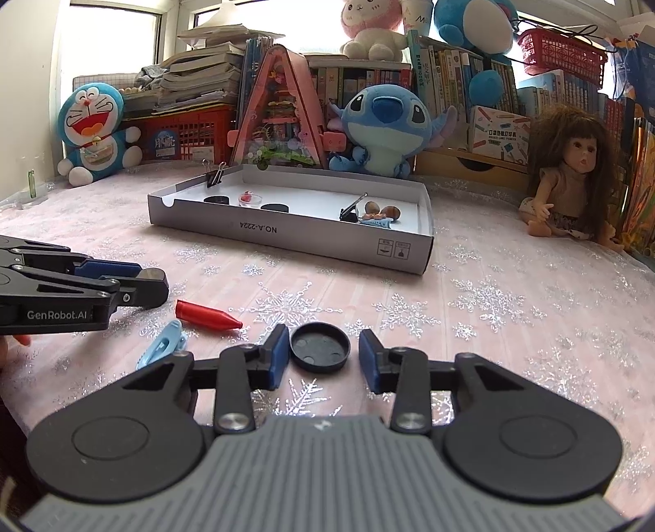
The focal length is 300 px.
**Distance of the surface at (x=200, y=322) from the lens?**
6.7 inches

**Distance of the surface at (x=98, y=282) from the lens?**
5.4 inches

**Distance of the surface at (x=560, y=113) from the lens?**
12.9 inches

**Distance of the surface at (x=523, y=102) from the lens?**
18.1 inches

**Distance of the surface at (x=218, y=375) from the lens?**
3.0 inches

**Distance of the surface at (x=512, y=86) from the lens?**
18.1 inches

